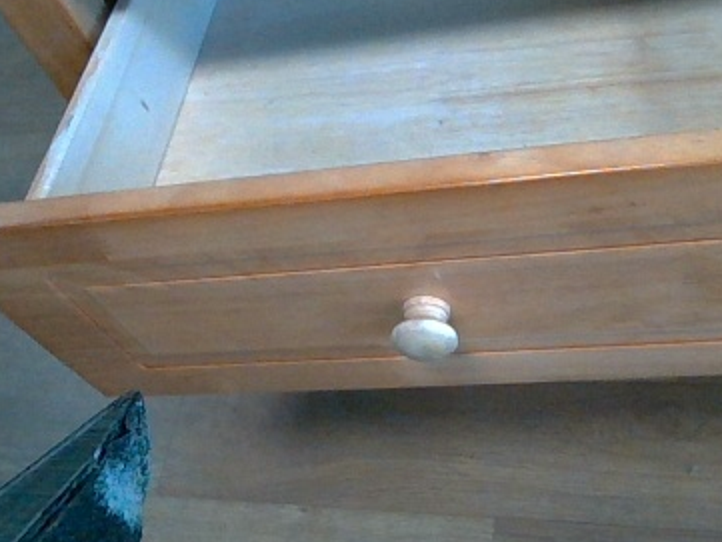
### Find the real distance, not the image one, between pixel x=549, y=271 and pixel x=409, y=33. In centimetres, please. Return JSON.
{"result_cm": 23.3}

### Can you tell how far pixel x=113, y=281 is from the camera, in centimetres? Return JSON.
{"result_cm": 31.8}

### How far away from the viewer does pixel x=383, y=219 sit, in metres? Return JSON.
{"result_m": 0.266}

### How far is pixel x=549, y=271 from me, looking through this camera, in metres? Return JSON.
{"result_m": 0.279}

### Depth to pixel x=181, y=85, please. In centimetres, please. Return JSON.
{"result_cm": 47.7}

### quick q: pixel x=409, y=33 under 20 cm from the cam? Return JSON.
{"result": false}

